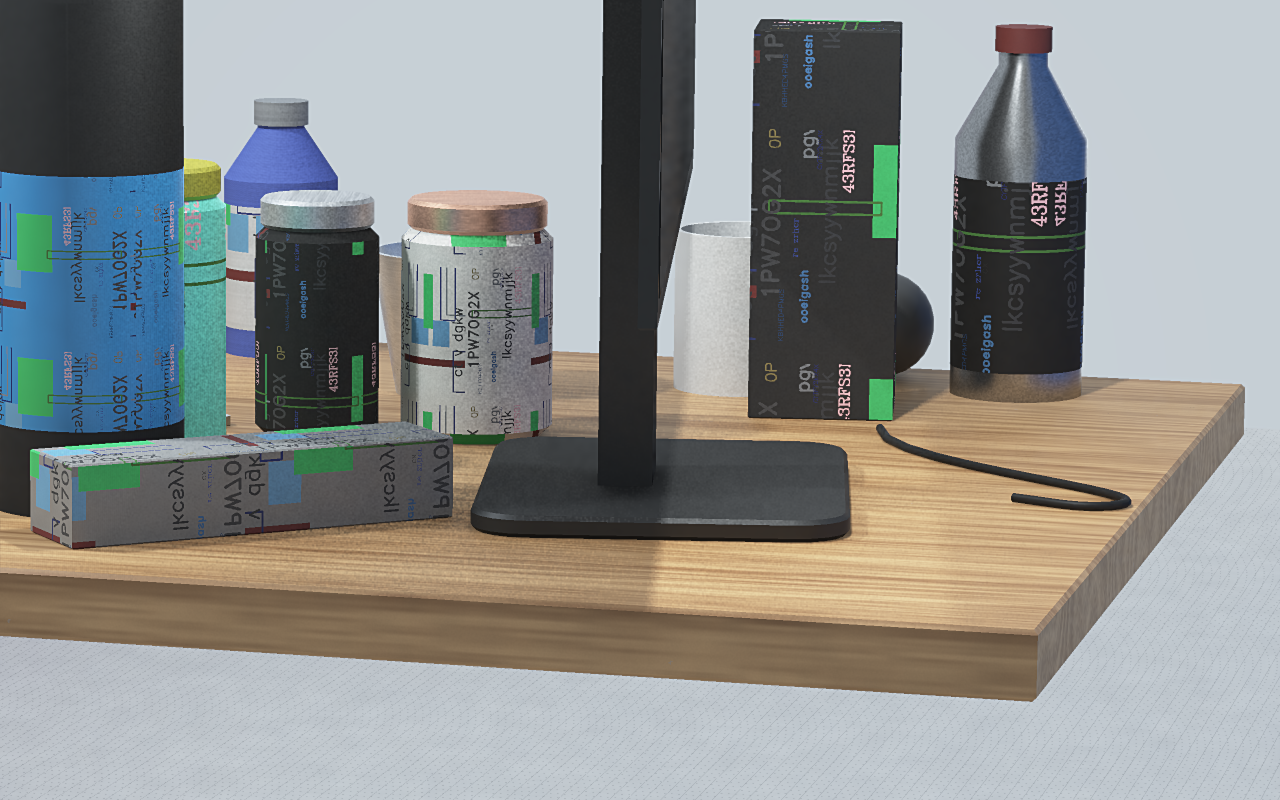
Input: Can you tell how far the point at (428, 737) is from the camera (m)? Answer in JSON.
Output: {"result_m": 4.96}
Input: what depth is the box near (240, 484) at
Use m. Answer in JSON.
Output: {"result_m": 2.20}
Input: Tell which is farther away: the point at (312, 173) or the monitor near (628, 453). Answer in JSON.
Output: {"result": "point at (312, 173)"}
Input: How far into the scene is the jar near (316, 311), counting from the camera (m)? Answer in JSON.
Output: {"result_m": 2.43}
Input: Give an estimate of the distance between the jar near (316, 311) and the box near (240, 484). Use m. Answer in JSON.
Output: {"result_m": 0.25}
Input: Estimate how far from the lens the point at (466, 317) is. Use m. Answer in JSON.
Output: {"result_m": 2.44}
